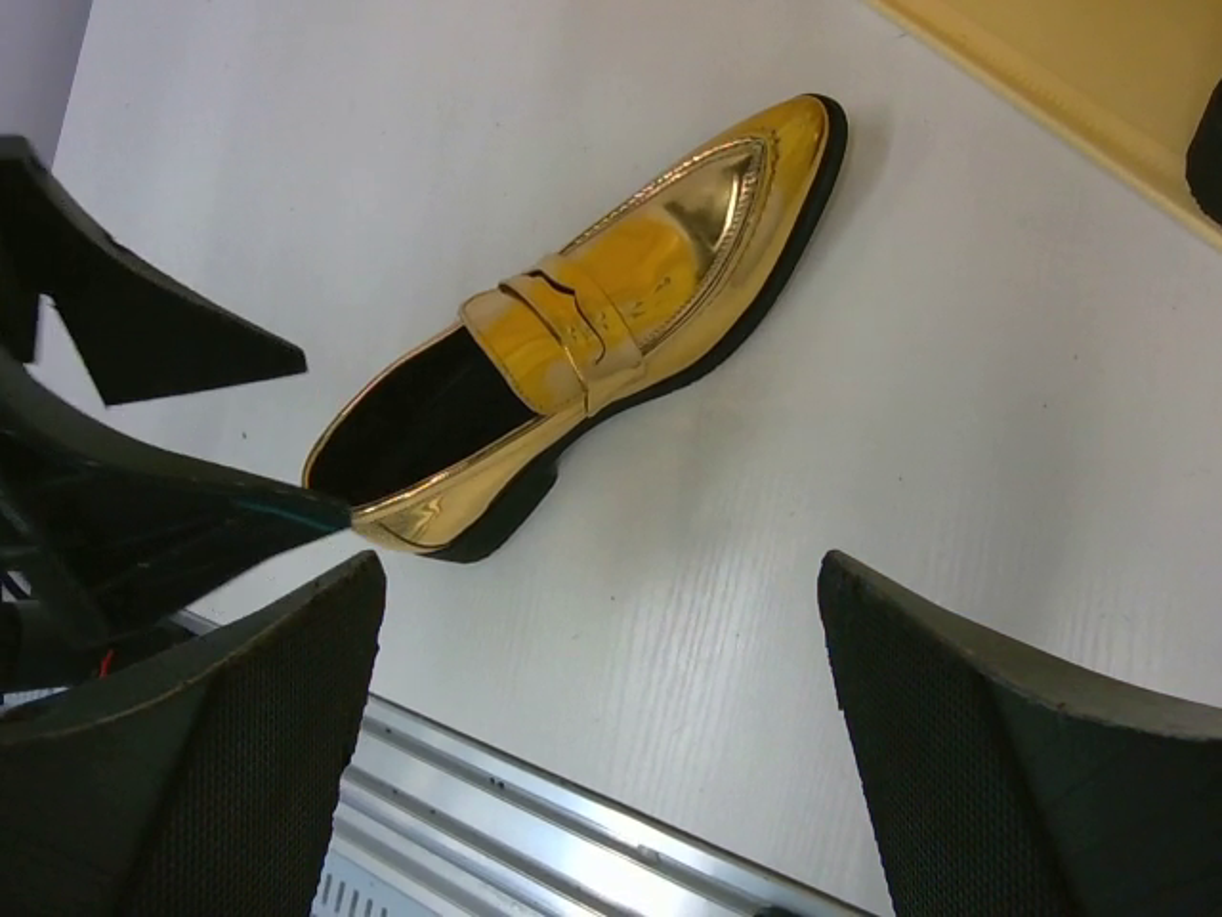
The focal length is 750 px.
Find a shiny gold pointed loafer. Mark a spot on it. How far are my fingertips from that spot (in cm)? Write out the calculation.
Where the fingertips would meet: at (598, 565), depth ≈ 14.9 cm
Shiny gold pointed loafer: at (443, 453), depth ≈ 34.0 cm
Ahead = object depth - fingertip depth = 34.0 - 14.9 = 19.1 cm
Right of the fingertips ≈ -7.3 cm
Down from the fingertips ≈ -2.4 cm
Distance = sqrt(ahead^2 + right^2 + down^2) = sqrt(19.1^2 + (-7.3)^2 + (-2.4)^2) = 20.6 cm
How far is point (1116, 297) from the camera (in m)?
0.286
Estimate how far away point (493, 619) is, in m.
0.400
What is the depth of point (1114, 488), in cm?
27.8
